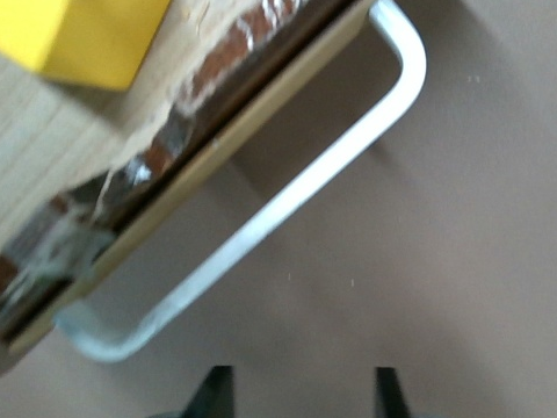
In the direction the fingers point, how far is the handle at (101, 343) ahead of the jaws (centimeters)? 0.6 cm
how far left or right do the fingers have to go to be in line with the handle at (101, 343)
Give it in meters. left by 0.076 m
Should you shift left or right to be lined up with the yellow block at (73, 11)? left
